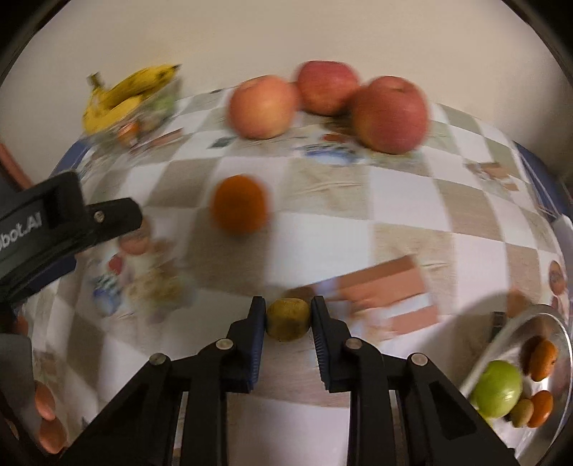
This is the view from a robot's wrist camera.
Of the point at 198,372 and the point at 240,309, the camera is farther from the point at 240,309.
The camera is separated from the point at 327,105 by 20.1 cm.
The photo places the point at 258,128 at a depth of 18.5 cm.
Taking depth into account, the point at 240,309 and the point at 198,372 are 7.3 cm apart.
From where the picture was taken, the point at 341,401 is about 10.4 cm away.
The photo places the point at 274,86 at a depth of 16.4 cm.
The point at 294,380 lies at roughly 11.3 cm from the camera.
